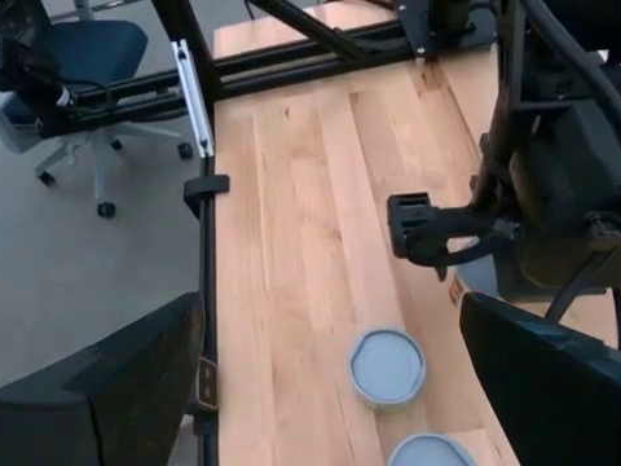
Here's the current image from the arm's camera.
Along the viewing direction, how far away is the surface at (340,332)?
That's 16.8 in.

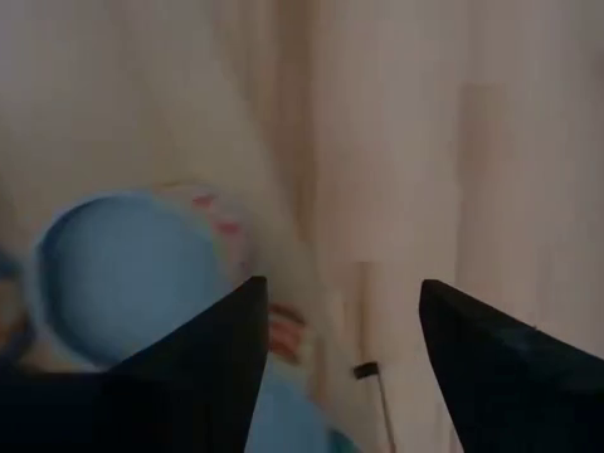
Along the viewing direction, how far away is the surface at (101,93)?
That's 7.0 in.

